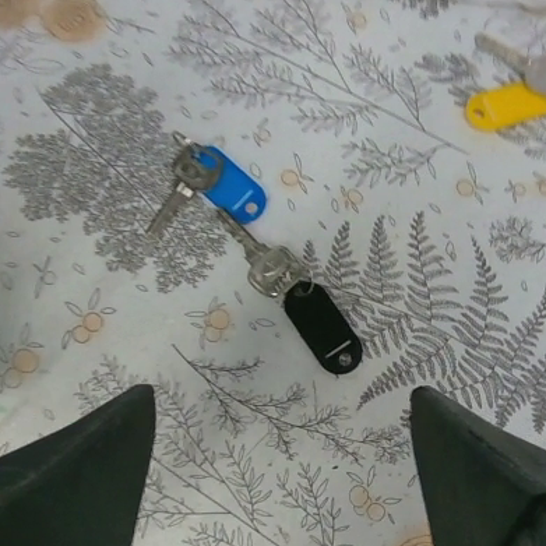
Query: If someone who confuses left with right were asked to point at the object on the right here, which would they point at, the plain silver key at 545,74 or the blue key at 238,193?
Result: the blue key
Query: To remove the plain silver key at 545,74 from the shot by discarding one half, right or left, which half goes?
Result: right
